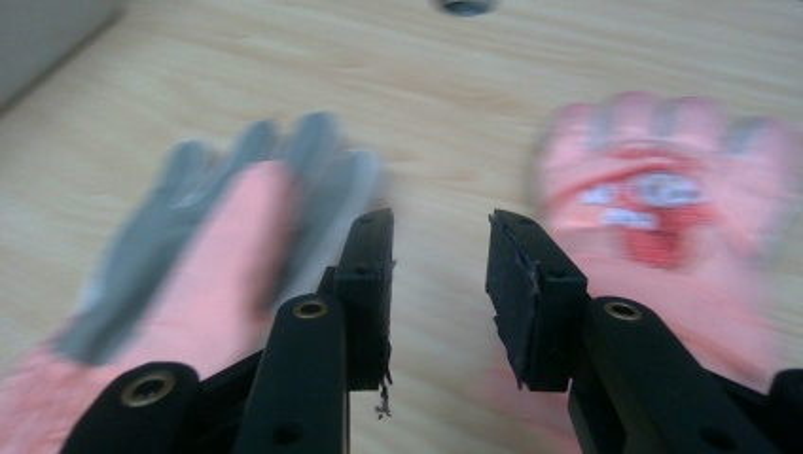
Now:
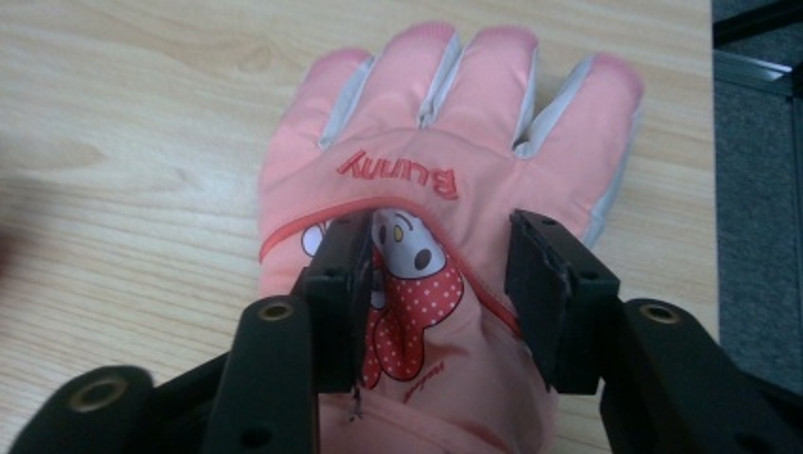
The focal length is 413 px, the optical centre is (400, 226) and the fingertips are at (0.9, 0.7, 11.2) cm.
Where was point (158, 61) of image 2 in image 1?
[442, 105]
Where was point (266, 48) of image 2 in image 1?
[512, 101]
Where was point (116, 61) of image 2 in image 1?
[416, 103]
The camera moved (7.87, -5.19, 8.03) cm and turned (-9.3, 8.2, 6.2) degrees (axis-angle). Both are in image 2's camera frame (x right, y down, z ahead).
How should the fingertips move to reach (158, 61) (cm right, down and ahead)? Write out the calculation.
In image 1: (442, 105)
Lens distortion: small
With the camera's turn undone = (442, 105) rotated by (9.3, -8.2, -6.2) degrees = (366, 27)
Parallax in x = 366 - 158 = 208 px
Pixels from centre = 366 - 400 = -34 px
Depth = (focal length * move right - pixels from centre * move ahead) / parallax = (413 * 7.87 - (-34) * 8.03) / 208 = (3250.31 - (-273.02)) / 208 = 3523.33 / 208 = 16.9 cm
Right of the camera = (x - centre x) * depth / focal length = (158 - 400) * 16.9 / 413 = -9.9 cm
Down from the camera = (y - centre y) * depth / focal length = (61 - 226) * 16.9 / 413 = -6.8 cm
From the fingertips = (right, down, depth) - fingertips = (-9.9, -6.8, 16.9) - (0.9, 0.7, 11.2) = (-10.8, -7.5, 5.7) cm
Between the fingers? no
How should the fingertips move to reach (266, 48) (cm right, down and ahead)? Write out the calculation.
In image 1: (512, 101)
Lens distortion: small
With the camera's turn undone = (512, 101) rotated by (9.3, -8.2, -6.2) degrees = (438, 19)
Parallax in x = 438 - 266 = 172 px
Pixels from centre = 438 - 400 = 38 px
Depth = (focal length * move right - pixels from centre * move ahead) / parallax = (413 * 7.87 - 38 * 8.03) / 172 = (3250.31 - 305.14) / 172 = 2945.17 / 172 = 17.1 cm
Right of the camera = (x - centre x) * depth / focal length = (266 - 400) * 17.1 / 413 = -5.5 cm
Down from the camera = (y - centre y) * depth / focal length = (48 - 226) * 17.1 / 413 = -7.4 cm
From the fingertips = (right, down, depth) - fingertips = (-5.5, -7.4, 17.1) - (0.9, 0.7, 11.2) = (-6.4, -8.1, 5.9) cm
Between the fingers? no
